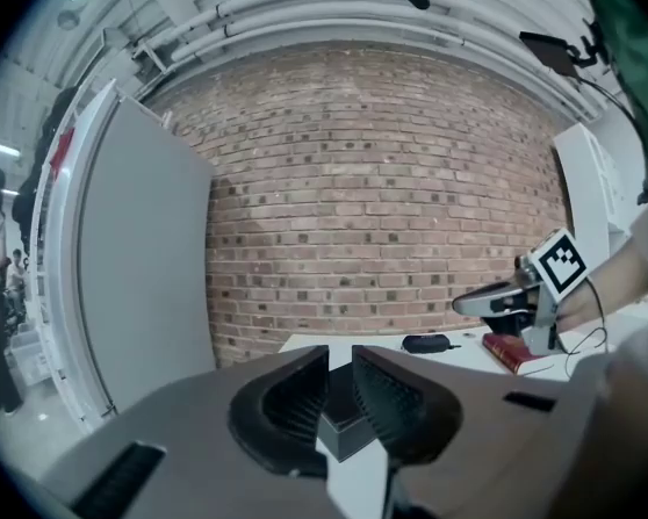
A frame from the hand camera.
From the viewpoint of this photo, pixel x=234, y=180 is 75.9 centimeters away.
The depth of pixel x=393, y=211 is 66.7 centimeters.
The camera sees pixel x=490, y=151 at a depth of 59.2 centimeters.
